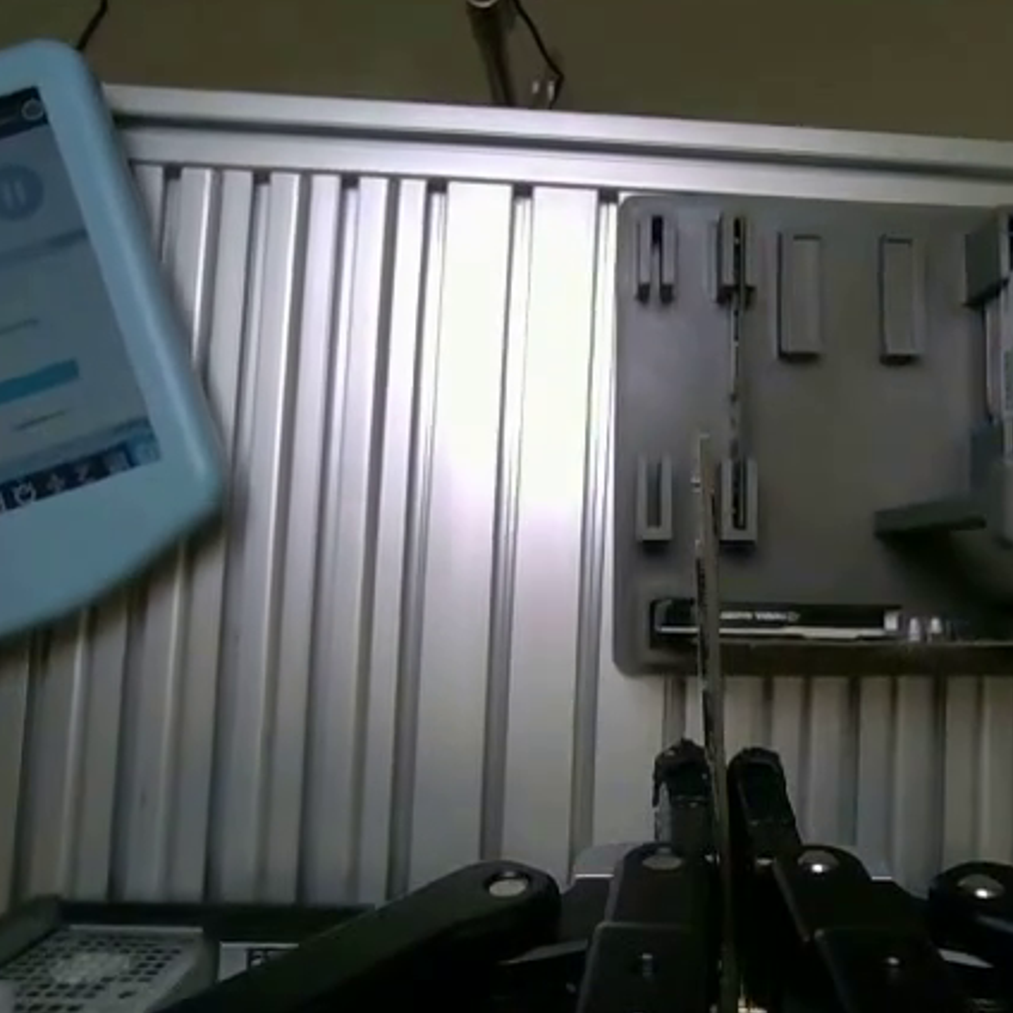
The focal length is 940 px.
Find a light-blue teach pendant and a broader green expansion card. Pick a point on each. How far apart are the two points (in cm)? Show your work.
Light-blue teach pendant: at (10, 333), depth ≈ 37.7 cm
Broader green expansion card: at (880, 624), depth ≈ 34.3 cm
Gap across the image ≈ 36.1 cm
Depth gap = 37.7 - 34.3 = 3.4 cm
Distance = sqrt(gap across the image^2 + depth gap^2) = sqrt(36.1^2 + 3.4^2) = 36.3 cm
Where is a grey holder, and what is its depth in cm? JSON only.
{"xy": [837, 407], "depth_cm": 41.9}
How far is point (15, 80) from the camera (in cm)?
37.6
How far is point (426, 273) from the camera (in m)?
0.427
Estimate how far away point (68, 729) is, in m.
0.399
